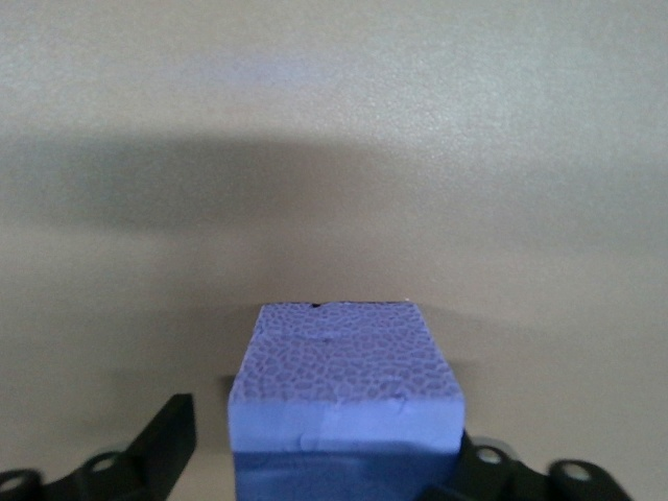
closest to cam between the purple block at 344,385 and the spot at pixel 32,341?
the purple block at 344,385
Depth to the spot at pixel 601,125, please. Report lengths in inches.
roughly 5.1 in
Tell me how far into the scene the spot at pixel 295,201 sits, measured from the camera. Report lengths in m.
roughly 0.135 m
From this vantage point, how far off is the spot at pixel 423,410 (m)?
roughly 0.097 m
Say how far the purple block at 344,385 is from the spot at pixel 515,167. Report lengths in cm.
roughly 8.9 cm
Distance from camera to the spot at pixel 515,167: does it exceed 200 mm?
nope
